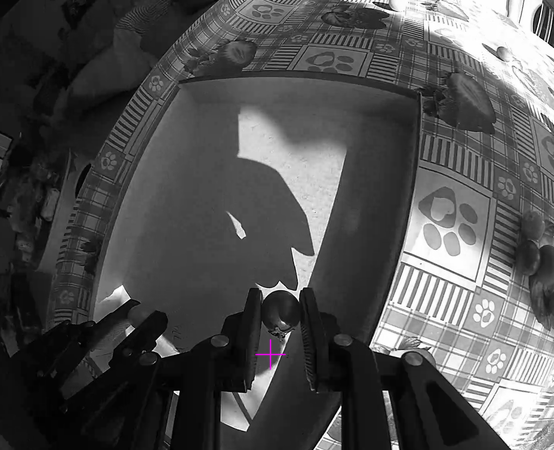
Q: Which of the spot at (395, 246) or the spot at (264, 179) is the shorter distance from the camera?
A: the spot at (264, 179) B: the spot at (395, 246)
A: B
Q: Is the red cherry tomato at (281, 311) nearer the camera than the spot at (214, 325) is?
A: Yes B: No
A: A
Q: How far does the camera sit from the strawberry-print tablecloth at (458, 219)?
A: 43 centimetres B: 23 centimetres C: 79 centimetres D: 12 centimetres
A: D
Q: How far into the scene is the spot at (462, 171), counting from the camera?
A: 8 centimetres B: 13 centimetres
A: B
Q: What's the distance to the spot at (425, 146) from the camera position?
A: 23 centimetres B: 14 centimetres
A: B
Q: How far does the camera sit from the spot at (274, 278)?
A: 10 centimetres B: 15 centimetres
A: B
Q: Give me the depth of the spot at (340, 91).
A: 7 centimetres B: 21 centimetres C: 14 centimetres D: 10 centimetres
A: C
